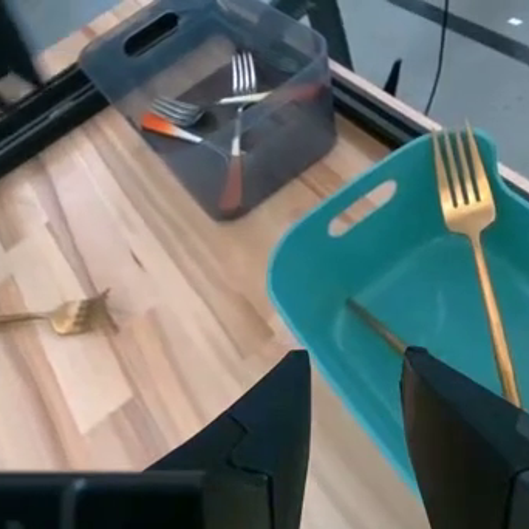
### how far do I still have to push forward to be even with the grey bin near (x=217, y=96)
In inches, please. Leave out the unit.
15.4

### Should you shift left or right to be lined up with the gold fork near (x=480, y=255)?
right

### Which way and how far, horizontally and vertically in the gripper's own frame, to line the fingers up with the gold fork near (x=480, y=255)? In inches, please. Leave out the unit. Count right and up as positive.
[2.9, -0.9]

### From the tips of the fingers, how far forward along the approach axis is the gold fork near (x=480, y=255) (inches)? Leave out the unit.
5.8

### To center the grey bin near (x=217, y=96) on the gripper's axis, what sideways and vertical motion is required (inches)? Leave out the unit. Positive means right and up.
[-3.9, 2.1]

